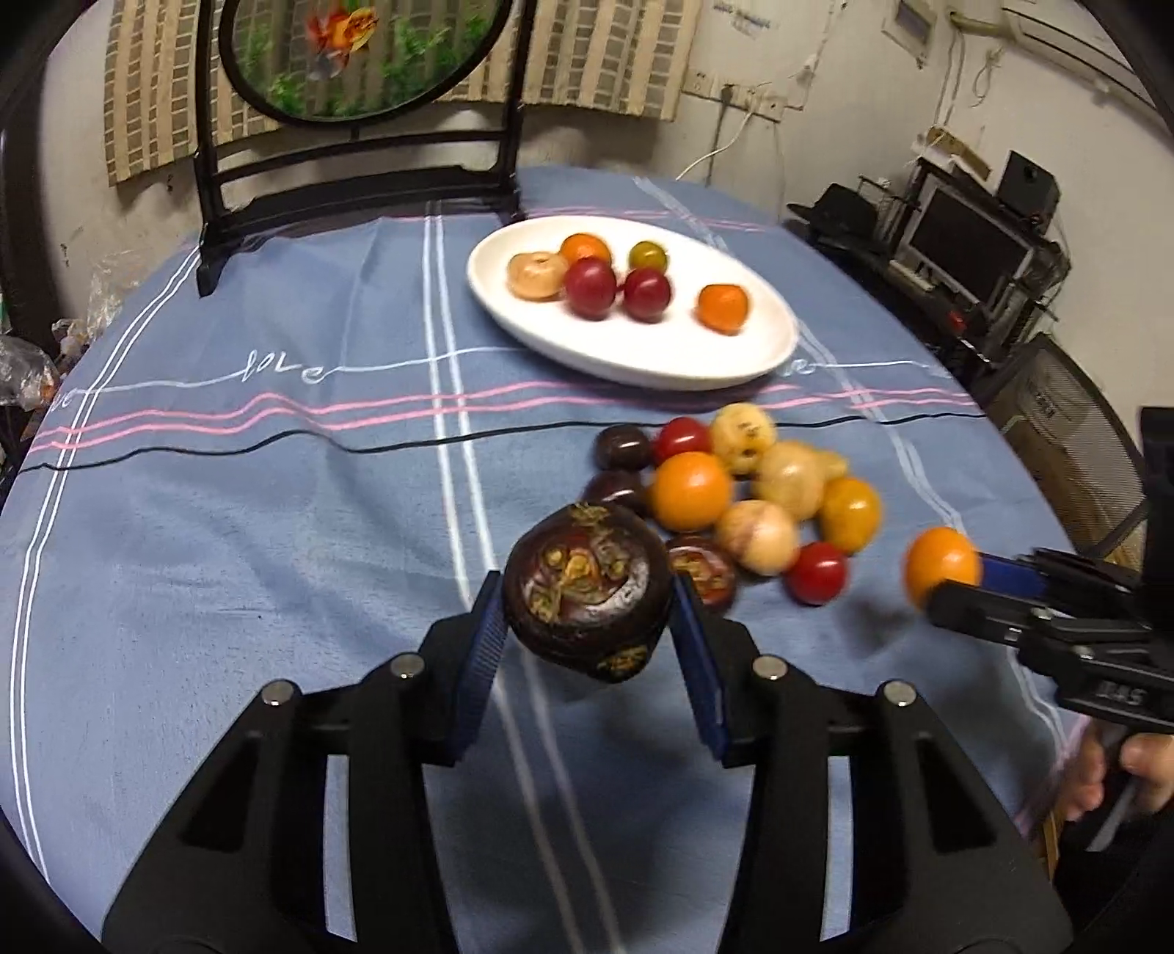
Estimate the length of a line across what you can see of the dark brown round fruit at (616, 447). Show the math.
Real span ≈ 2.8 cm
Edge pixels: (593, 447), (651, 447)
Span in pixels = 651 - 593 = 58 px
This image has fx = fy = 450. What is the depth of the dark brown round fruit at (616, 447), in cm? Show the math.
Depth = focal length × real span / span in pixels = 450 × 2.8 / 58 = 21.7 cm
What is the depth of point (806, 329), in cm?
37.0
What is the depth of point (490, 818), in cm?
11.7
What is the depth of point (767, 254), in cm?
46.8
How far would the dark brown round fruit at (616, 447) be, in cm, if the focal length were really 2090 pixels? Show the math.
Depth = focal length × real span / span in pixels = 2090 × 2.8 / 58 = 100.9 cm
